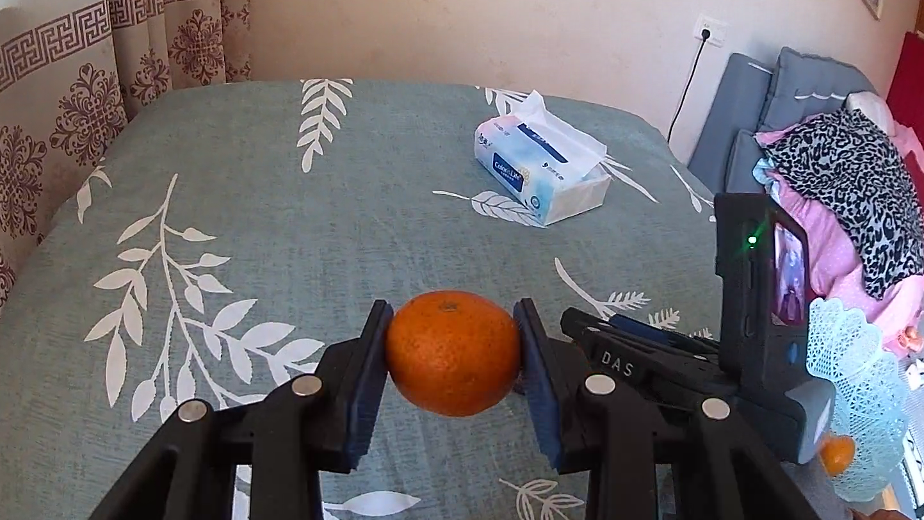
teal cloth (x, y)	(252, 235)
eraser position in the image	no eraser visible
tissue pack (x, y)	(540, 168)
